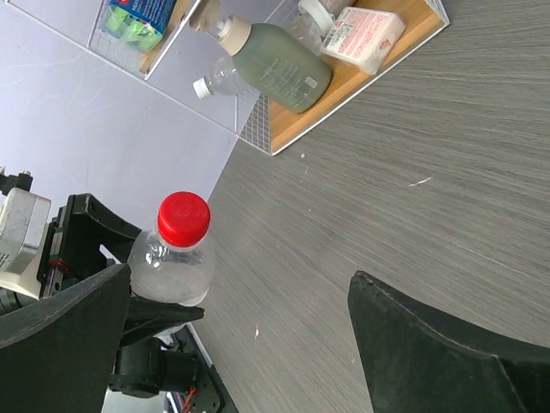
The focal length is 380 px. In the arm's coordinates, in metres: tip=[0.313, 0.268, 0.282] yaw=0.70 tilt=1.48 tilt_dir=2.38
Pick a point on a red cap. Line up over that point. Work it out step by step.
Red cap: at (183, 215)
Spot straight below the gripper: (501, 366)
Offset right in the picture ~ -0.059 m
Offset up in the picture ~ 0.062 m
Picture right, in the arm's axes = (cos(yaw), sin(yaw)) = (cos(0.70), sin(0.70)) = (0.765, 0.644)
Picture up, in the arm's axes = (-sin(yaw), cos(yaw)) = (-0.644, 0.765)
Move = offset right * picture right + offset up * picture up = -0.059 * (0.765, 0.644) + 0.062 * (-0.644, 0.765) = (-0.085, 0.009) m
New position = tip + move = (0.313, 0.268) + (-0.085, 0.009) = (0.228, 0.277) m
Distance to move = sqrt((-0.085)**2 + 0.009**2) = 0.085 m
Lined up to begin with (within 0.02 m)? 0.085 >= 0.02, so no
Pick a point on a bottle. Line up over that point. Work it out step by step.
Bottle: at (272, 61)
Spot straight below the gripper: (501, 366)
Offset right in the picture ~ -0.106 m
Offset up in the picture ~ 0.389 m
Picture right, in the arm's axes = (cos(yaw), sin(yaw)) = (cos(0.70), sin(0.70)) = (0.765, 0.644)
Picture up, in the arm's axes = (-sin(yaw), cos(yaw)) = (-0.644, 0.765)
Move = offset right * picture right + offset up * picture up = -0.106 * (0.765, 0.644) + 0.389 * (-0.644, 0.765) = (-0.332, 0.229) m
New position = tip + move = (0.313, 0.268) + (-0.332, 0.229) = (-0.019, 0.497) m
Distance to move = sqrt((-0.332)**2 + 0.229**2) = 0.403 m
Lined up to begin with (within 0.02 m)? 0.403 >= 0.02, so no
